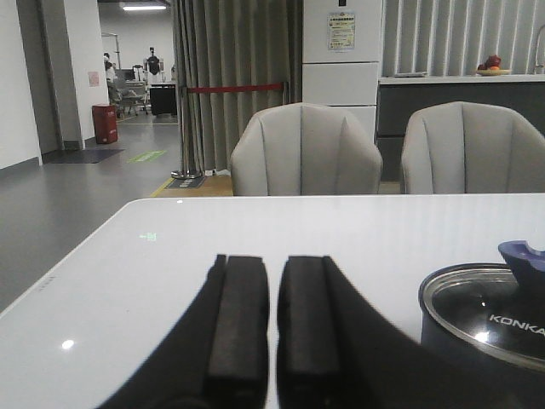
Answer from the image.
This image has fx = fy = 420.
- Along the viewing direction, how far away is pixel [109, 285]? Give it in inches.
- Somewhere near 21.5 inches.
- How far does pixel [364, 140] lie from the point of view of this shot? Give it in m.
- Close to 1.286 metres.
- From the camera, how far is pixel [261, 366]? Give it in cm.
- 7.8 centimetres from the camera.
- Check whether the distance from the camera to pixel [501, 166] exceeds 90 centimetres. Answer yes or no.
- Yes.
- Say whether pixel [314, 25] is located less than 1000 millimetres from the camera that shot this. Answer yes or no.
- No.
